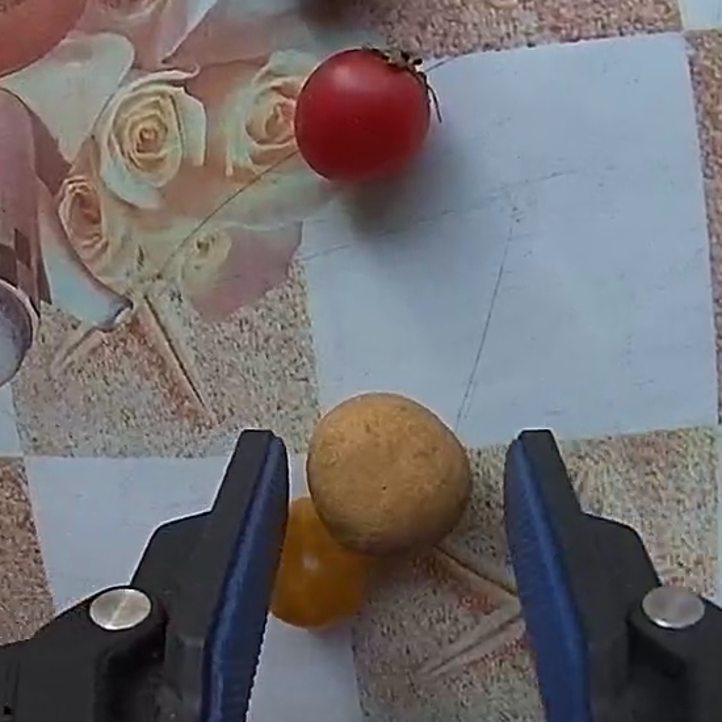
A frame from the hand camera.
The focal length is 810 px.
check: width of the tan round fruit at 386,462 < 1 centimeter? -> Nope
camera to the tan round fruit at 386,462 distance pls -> About 11.3 centimeters
